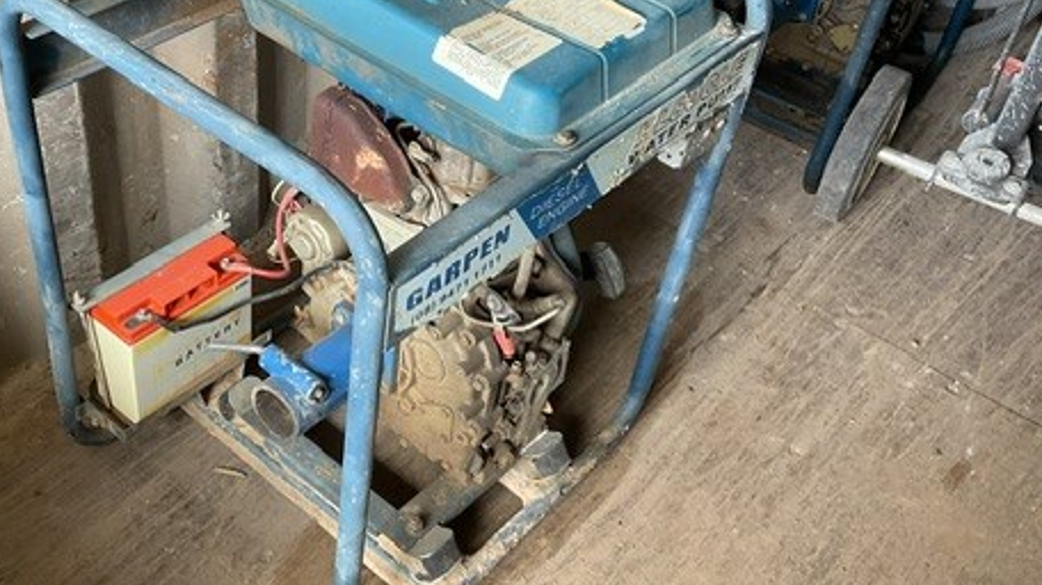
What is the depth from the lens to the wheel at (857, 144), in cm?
189.0
